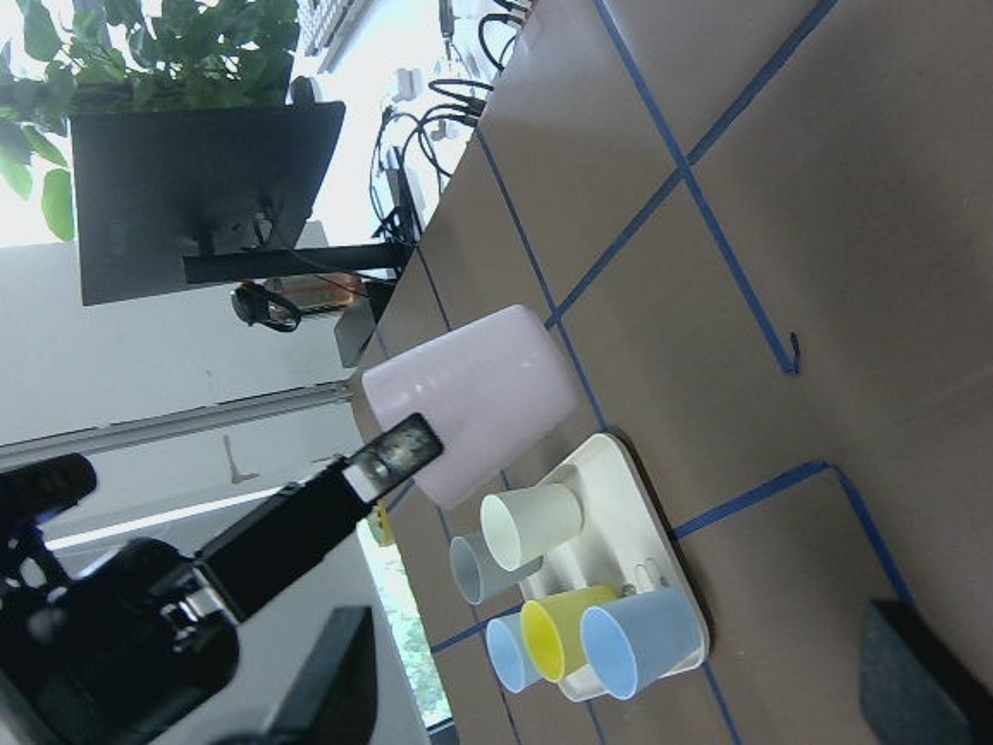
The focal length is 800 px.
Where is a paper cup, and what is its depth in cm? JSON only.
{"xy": [525, 522], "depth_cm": 78.0}
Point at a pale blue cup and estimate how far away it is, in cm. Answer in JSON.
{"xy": [637, 637], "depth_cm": 64.6}
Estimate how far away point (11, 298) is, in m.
2.388
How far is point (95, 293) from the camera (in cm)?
124.4
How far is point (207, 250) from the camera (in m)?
1.202
